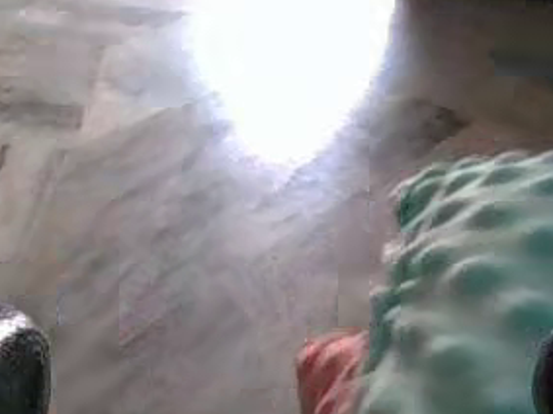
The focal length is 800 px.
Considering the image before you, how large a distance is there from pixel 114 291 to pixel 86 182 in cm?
21.8

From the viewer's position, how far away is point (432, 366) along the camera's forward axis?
160mm

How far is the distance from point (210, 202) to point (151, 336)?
256 millimetres

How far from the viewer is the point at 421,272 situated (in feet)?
0.649

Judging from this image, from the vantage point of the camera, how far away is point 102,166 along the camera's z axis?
3.516ft

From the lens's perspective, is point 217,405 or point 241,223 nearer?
point 217,405

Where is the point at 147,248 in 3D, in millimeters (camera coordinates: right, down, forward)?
(-152, 50, 938)

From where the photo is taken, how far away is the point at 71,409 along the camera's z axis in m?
0.733

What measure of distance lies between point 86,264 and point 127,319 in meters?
0.102

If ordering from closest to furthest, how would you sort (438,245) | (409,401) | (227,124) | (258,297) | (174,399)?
(409,401) → (438,245) → (174,399) → (258,297) → (227,124)

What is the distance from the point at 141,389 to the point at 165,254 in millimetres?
212

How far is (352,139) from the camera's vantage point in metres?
1.205

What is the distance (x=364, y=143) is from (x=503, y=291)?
3.409ft

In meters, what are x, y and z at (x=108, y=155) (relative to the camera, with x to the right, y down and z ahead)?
(-0.229, -0.069, 1.097)

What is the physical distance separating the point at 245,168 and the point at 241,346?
34.3cm

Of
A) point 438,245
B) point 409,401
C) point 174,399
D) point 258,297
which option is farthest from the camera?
point 258,297

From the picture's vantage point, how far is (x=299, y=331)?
0.853m

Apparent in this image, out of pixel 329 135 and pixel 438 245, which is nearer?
pixel 438 245

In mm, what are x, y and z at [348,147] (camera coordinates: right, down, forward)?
(105, -84, 1187)

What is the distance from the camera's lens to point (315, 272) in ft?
3.076

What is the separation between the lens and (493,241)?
0.633ft

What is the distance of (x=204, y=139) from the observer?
45.65 inches
